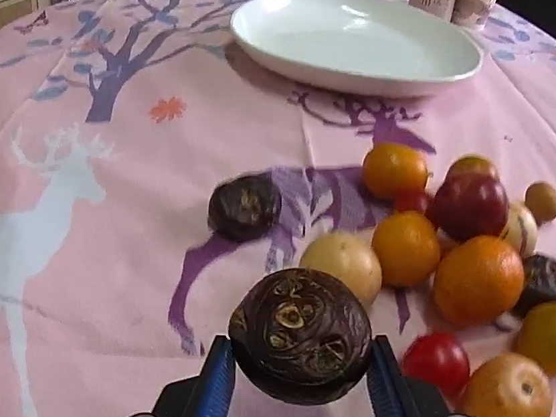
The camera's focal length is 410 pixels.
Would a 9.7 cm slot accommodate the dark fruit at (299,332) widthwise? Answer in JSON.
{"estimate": true}
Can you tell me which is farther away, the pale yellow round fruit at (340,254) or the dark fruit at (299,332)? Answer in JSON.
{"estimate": "pale yellow round fruit"}
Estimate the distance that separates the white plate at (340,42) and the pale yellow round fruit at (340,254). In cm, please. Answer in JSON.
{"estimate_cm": 31.5}
